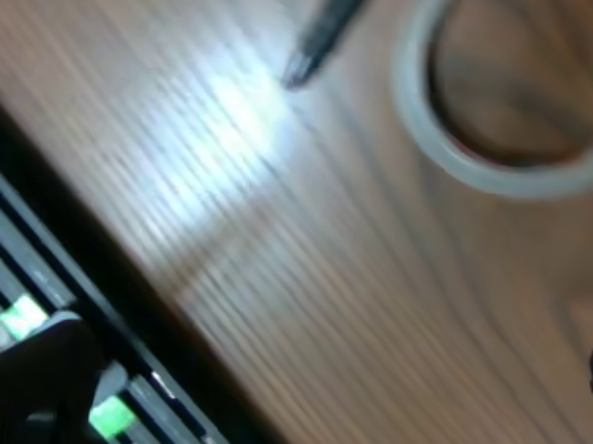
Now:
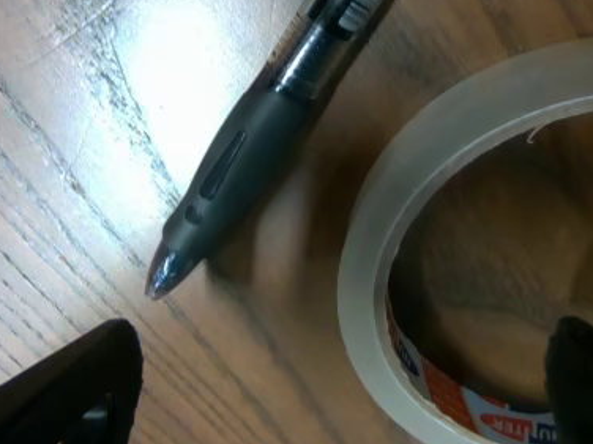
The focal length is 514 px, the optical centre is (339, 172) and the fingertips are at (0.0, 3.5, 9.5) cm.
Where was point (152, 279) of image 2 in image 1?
[286, 75]
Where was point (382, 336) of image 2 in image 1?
[417, 85]
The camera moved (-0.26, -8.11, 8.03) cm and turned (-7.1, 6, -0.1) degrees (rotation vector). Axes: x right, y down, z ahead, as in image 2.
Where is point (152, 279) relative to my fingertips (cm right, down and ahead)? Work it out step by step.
In image 1: (286, 75)
Lens distortion: small
With the camera's turn undone = (286, 75) rotated by (7.1, -6, 0.1) degrees = (228, 5)
Shift in y = 5 - 279 = -274 px
Pixels from centre = 5 - 172 = -167 px
Depth = (focal length * move down - pixels from centre * move ahead) / shift = (514 * (-8.11) - (-167) * 8.03) / (-274) = (-4168.54 - (-1341.01)) / (-274) = -2827.53 / (-274) = 10.3 cm
Right of the camera = (x - centre x) * depth / focal length = (152 - 339) * 10.3 / 514 = -3.7 cm
Down from the camera = (y - centre y) * depth / focal length = (279 - 172) * 10.3 / 514 = 2.1 cm
Offset = (right, down, depth) - fingertips = (-3.7, 2.1, 10.3) - (0.0, 3.5, 9.5) = (-3.7, -1.4, 0.8) cm
Between the fingers? maybe
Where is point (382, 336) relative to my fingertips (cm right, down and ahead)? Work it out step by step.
In image 1: (417, 85)
Lens distortion: small
With the camera's turn undone = (417, 85) rotated by (7.1, -6, 0.1) degrees = (364, 19)
Shift in y = 19 - 336 = -317 px
Pixels from centre = 19 - 172 = -153 px
Depth = (focal length * move down - pixels from centre * move ahead) / shift = (514 * (-8.11) - (-153) * 8.03) / (-317) = (-4168.54 - (-1228.59)) / (-317) = -2939.95 / (-317) = 9.3 cm
Right of the camera = (x - centre x) * depth / focal length = (382 - 339) * 9.3 / 514 = 0.8 cm
Down from the camera = (y - centre y) * depth / focal length = (336 - 172) * 9.3 / 514 = 3.0 cm
Offset = (right, down, depth) - fingertips = (0.8, 3.0, 9.3) - (0.0, 3.5, 9.5) = (0.8, -0.5, -0.2) cm
Between the fingers? yes
